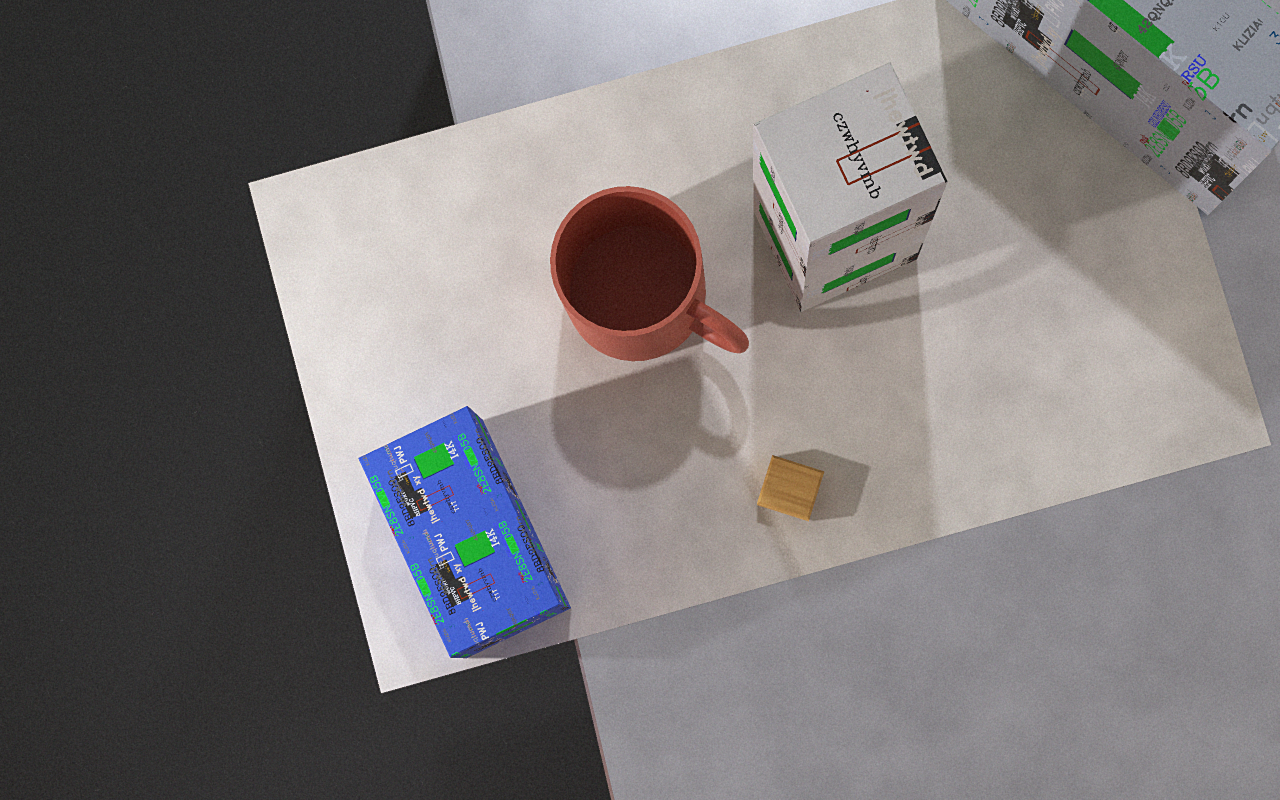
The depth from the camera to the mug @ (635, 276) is 1.39 m.
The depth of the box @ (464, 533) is 1.31 m.
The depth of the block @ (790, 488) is 1.36 m.
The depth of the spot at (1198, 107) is 1.24 m.
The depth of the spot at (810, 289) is 1.32 m.
